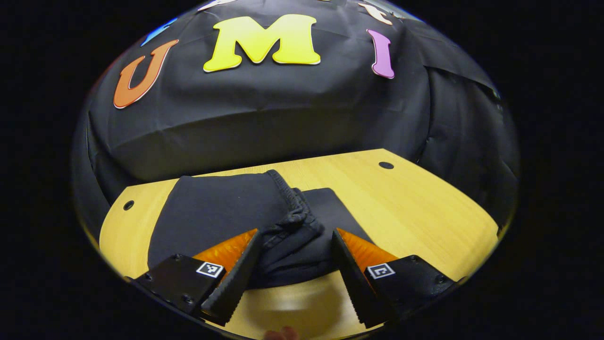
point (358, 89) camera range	16.4 inches
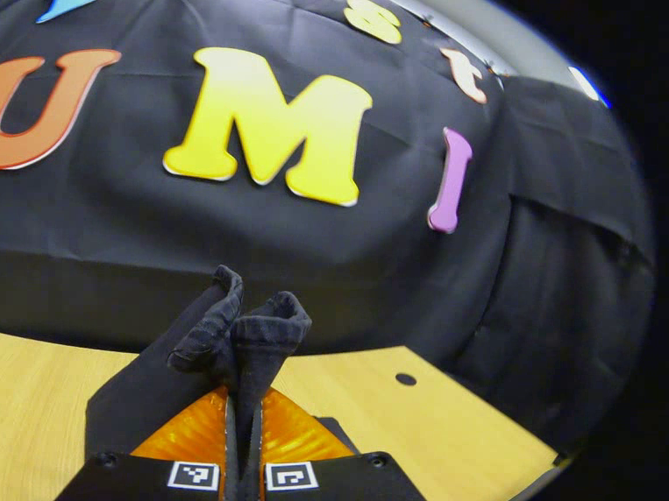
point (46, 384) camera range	7.2 inches
